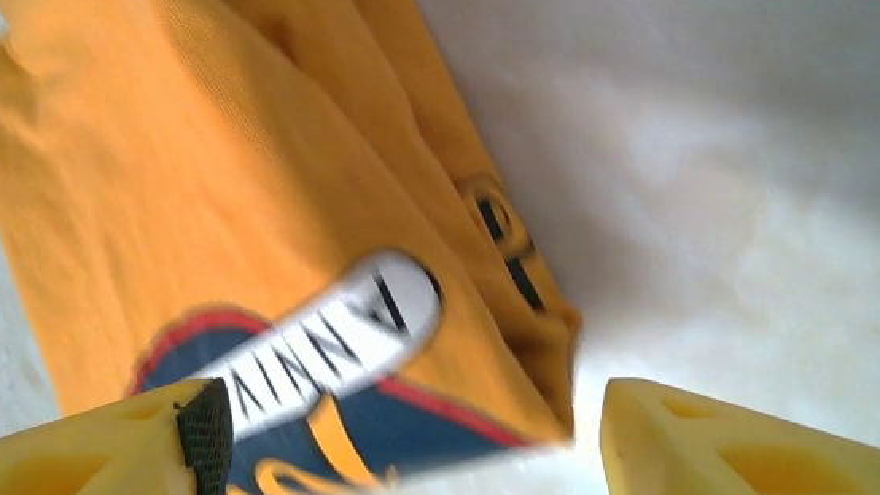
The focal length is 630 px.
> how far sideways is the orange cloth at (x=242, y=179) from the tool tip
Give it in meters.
left 0.033 m
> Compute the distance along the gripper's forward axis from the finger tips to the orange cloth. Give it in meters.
0.040 m
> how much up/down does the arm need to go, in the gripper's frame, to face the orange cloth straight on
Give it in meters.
up 0.019 m
